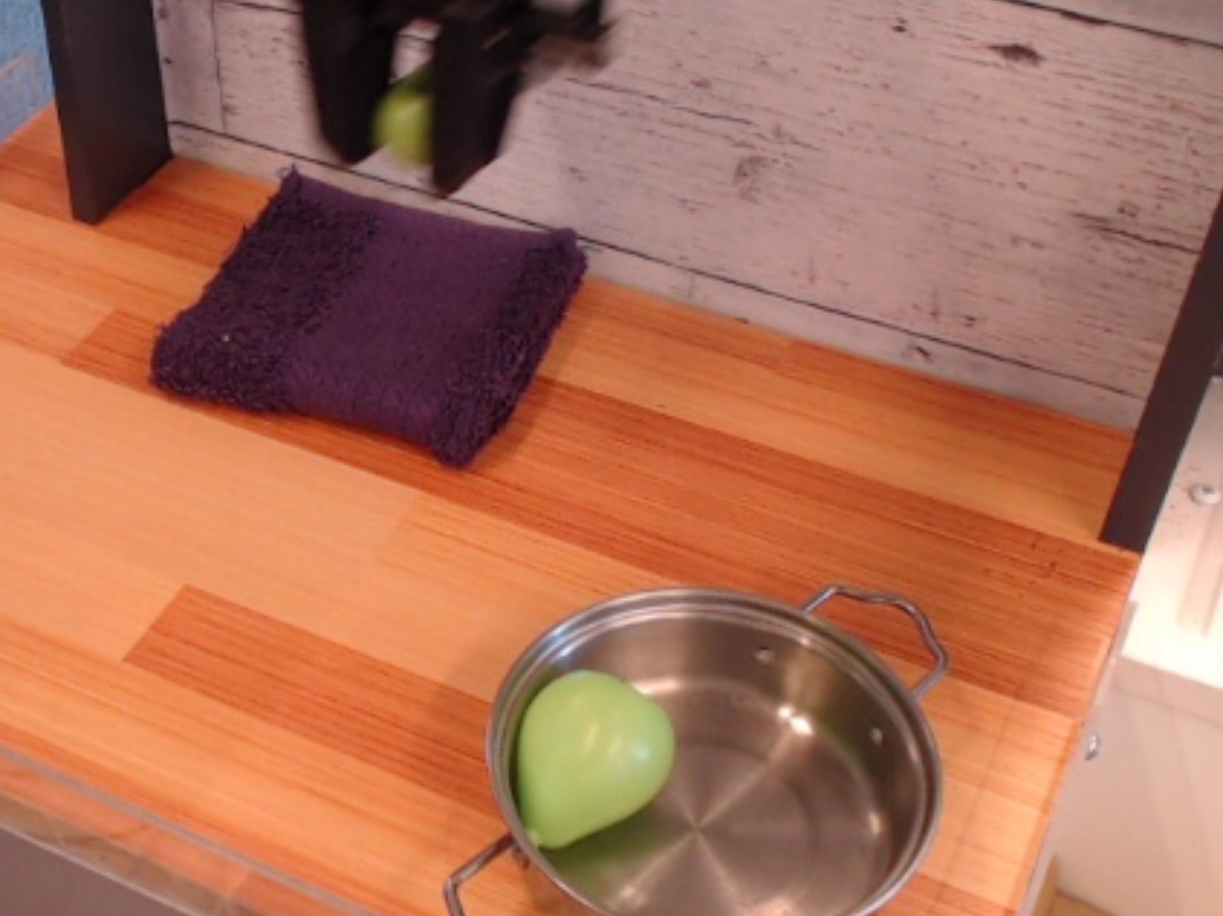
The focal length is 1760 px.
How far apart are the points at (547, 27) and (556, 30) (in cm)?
0.2
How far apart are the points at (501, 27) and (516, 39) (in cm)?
0.5
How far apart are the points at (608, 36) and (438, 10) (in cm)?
4.0
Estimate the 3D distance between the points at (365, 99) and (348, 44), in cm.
2.0
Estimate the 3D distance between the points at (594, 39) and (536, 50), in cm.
1.6
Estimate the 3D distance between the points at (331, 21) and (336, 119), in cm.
2.6
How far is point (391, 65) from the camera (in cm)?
45.6
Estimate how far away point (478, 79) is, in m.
0.415
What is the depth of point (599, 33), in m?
0.406
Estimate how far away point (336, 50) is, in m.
0.431
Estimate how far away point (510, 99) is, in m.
0.442
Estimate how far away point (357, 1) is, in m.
0.425
